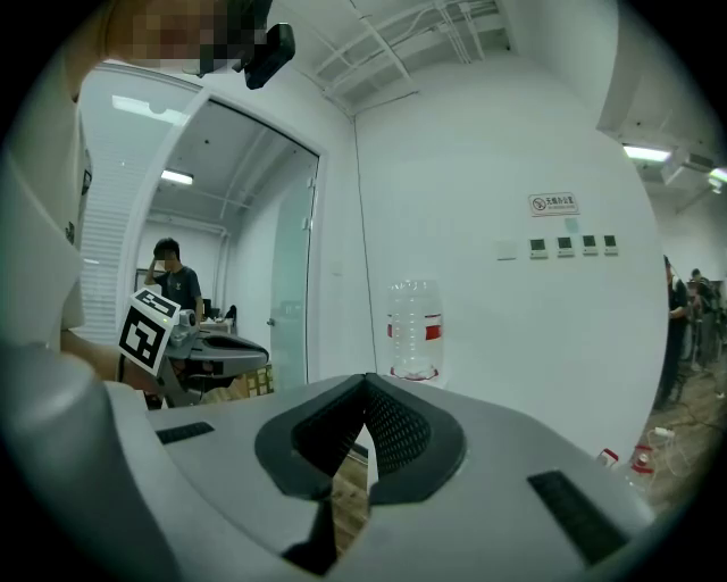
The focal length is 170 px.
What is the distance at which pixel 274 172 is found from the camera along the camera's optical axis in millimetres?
2341

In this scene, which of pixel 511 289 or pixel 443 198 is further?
pixel 443 198

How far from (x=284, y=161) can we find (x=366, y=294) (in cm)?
262.0

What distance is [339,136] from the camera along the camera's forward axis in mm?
1211

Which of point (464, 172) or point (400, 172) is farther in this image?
point (400, 172)

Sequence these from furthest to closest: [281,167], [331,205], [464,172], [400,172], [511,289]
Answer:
[281,167] > [331,205] > [400,172] > [464,172] > [511,289]

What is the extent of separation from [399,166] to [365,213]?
40.3 cm

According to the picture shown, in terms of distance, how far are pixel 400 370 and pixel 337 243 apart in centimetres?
91.5

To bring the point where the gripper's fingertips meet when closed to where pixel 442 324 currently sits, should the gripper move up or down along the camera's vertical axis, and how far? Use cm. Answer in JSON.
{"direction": "down", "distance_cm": 11.8}

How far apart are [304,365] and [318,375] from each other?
117mm

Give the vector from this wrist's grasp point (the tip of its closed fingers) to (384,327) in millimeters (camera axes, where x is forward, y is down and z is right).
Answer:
(917, 169, 122)

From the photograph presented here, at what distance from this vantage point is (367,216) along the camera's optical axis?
3.757 ft

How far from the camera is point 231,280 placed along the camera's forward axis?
3263mm

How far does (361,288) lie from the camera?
113.9 centimetres

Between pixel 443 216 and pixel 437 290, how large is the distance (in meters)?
0.434

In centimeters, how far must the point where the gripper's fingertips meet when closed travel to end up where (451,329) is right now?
83.3

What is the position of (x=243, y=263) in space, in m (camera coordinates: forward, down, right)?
(2.804, -0.524, -2.271)

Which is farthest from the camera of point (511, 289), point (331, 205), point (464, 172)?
point (331, 205)

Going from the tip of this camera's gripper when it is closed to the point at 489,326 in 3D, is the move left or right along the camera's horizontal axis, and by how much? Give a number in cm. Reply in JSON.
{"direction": "right", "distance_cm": 58.3}

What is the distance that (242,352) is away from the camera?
0.637ft

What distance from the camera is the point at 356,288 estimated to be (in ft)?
3.818

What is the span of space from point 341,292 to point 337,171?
3.200 ft

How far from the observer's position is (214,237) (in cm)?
310.3

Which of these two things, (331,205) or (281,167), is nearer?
(331,205)

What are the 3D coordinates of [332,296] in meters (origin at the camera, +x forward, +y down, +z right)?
(1.158, 0.034, -0.226)

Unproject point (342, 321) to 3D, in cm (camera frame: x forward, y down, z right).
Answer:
(121.7, 21.5, -16.5)

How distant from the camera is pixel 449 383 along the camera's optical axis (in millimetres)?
780
